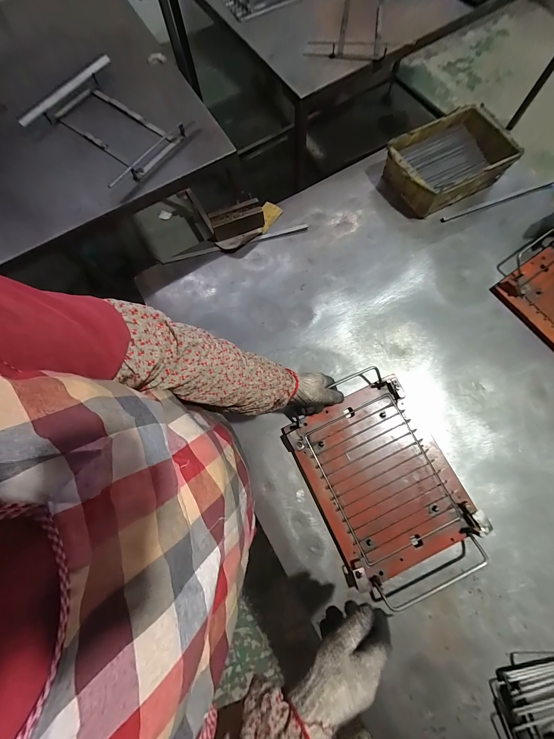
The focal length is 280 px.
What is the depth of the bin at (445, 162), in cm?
67.0
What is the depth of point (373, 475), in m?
0.493
